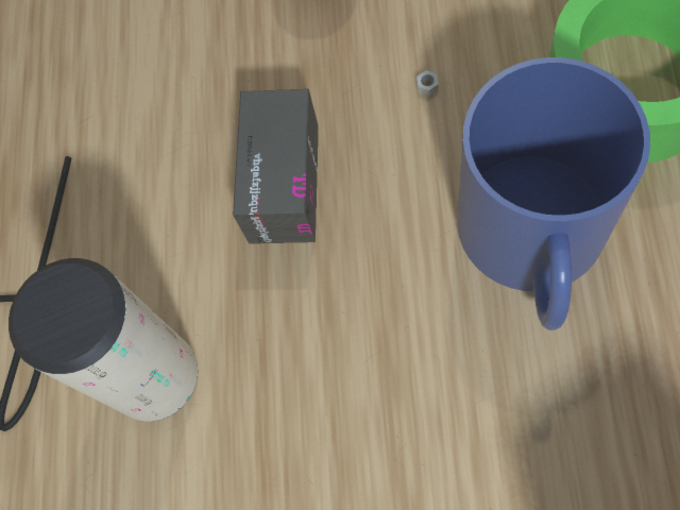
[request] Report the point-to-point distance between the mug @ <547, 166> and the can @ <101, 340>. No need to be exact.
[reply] 11in
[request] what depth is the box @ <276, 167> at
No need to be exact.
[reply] 19in
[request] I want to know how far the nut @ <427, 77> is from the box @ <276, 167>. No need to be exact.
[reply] 5in
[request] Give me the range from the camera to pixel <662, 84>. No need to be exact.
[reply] 21in
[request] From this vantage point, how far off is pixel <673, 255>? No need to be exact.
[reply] 19in
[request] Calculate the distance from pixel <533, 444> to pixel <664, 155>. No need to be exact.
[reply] 7in
